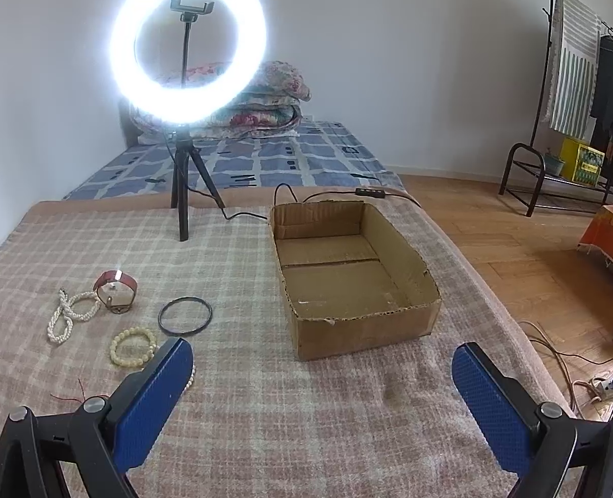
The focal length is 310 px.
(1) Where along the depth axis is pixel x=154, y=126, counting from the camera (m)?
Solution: 1.122 m
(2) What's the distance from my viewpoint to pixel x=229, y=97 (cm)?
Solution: 46.7 cm
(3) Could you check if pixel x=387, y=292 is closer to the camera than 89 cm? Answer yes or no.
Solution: yes
